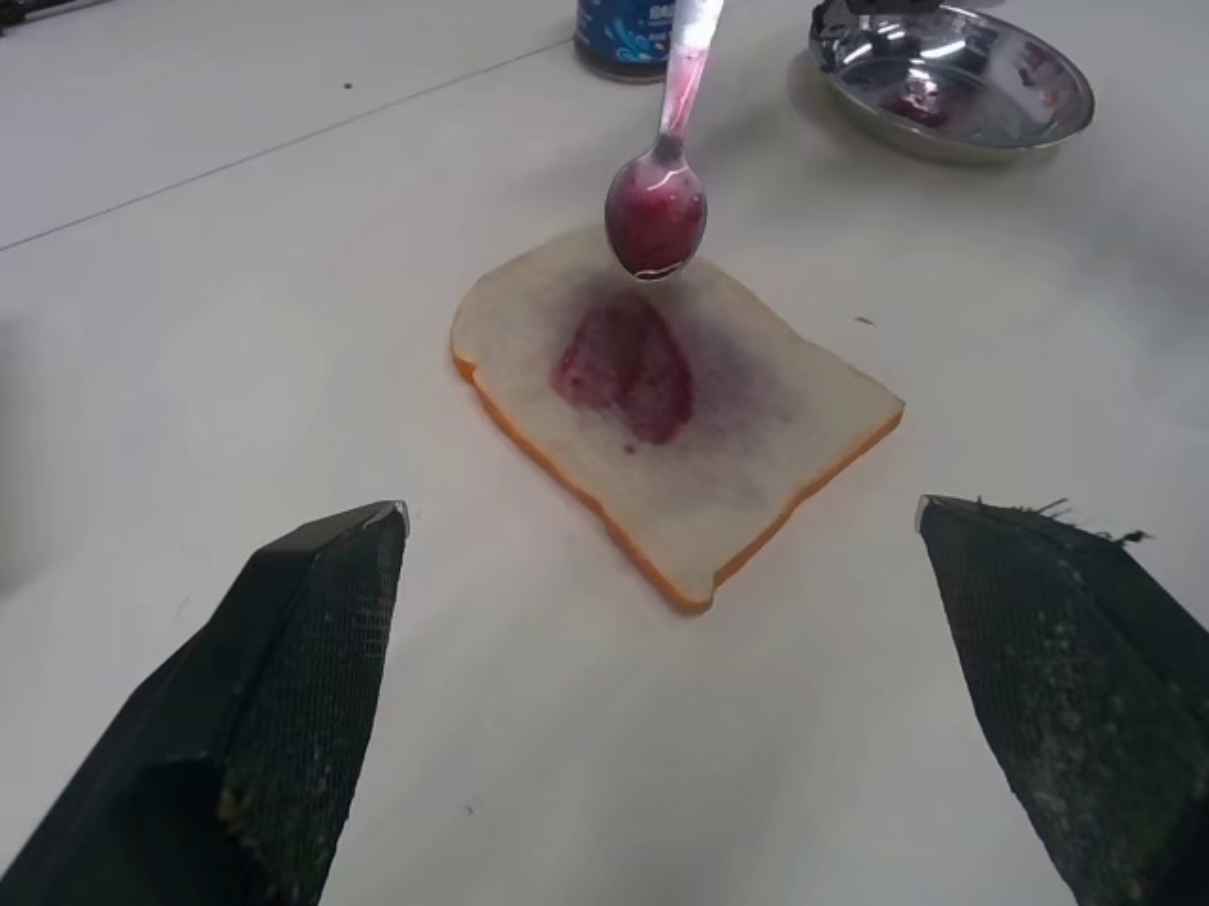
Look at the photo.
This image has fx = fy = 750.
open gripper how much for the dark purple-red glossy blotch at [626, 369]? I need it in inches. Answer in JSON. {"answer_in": 1.8}
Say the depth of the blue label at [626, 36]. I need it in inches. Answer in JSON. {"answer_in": 13.5}
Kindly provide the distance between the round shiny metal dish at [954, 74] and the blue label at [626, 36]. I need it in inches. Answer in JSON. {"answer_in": 7.3}
